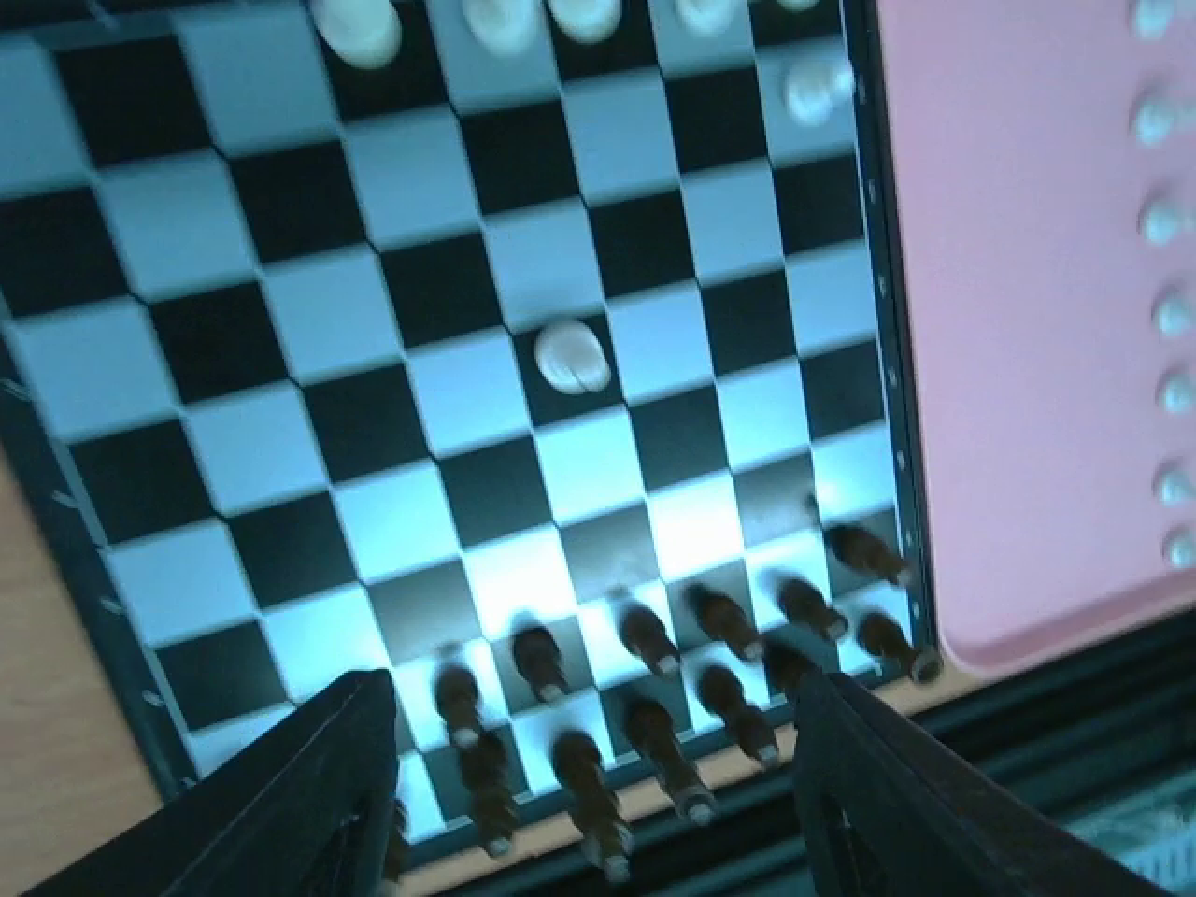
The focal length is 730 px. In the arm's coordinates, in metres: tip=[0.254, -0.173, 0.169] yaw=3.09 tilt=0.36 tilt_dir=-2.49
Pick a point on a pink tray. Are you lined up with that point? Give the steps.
Pink tray: pixel (1028, 178)
Spot straight below the gripper: (472, 475)
Gap right in the image ≈ 0.211 m
Gap up in the image ≈ 0.099 m
Image right, in the arm's axes = (cos(yaw), sin(yaw)) = (cos(3.09), sin(3.09)) = (-0.999, 0.052)
Image up, in the arm's axes = (-sin(yaw), cos(yaw)) = (-0.052, -0.999)
Move = gap right × image right + gap up × image up = 0.211 × (-0.999, 0.052) + 0.099 × (-0.052, -0.999) = (-0.216, -0.088) m
Goal = tip + move = (0.254, -0.173) + (-0.216, -0.088) = (0.038, -0.261) m
Length of the move = √((-0.216)² + (-0.088)²) = 0.233 m
Lined up (within 0.02 m)? 0.233 ≥ 0.02, so no
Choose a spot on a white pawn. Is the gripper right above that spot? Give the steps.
White pawn: pixel (570, 359)
Spot straight below the gripper: (472, 475)
Gap right in the image ≈ 0.031 m
Gap up in the image ≈ 0.035 m
Image right, in the arm's axes = (cos(yaw), sin(yaw)) = (cos(3.09), sin(3.09)) = (-0.999, 0.052)
Image up, in the arm's axes = (-sin(yaw), cos(yaw)) = (-0.052, -0.999)
Move = gap right × image right + gap up × image up = 0.031 × (-0.999, 0.052) + 0.035 × (-0.052, -0.999) = (-0.033, -0.033) m
Goal = tip + move = (0.254, -0.173) + (-0.033, -0.033) = (0.221, -0.206) m
Length of the move = √((-0.033)² + (-0.033)²) = 0.047 m
Lined up (within 0.02 m)? 0.047 ≥ 0.02, so no
